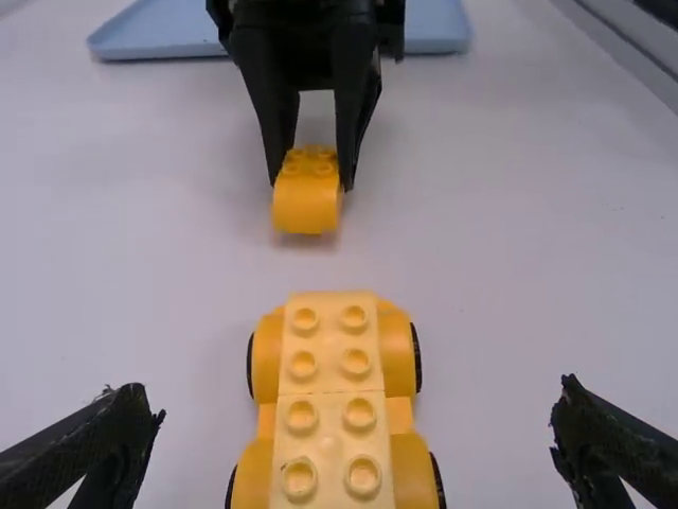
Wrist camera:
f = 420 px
In order to align with the yellow block at 307,190, should the arm translate left or right?
left

How much further along its pointing direction must the tool tip go to reach the level of the yellow block at 307,190? Round it.
13 centimeters

In its own camera frame, must the tool tip rise or drop to point straight at the yellow block at 307,190?
up

